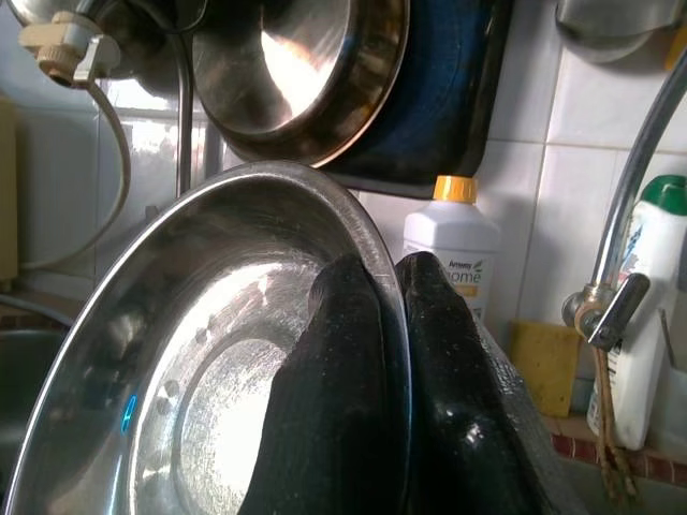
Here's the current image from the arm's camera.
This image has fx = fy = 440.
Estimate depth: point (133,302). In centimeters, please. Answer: Close to 18.1 centimeters.
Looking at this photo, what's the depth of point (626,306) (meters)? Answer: 0.354 meters.
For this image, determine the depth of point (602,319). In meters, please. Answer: It's about 0.365 meters away.
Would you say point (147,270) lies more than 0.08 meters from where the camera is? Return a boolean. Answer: true
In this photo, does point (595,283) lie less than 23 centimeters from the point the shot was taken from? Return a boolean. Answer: false
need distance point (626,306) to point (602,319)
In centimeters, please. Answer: The distance is about 2.1 centimeters.
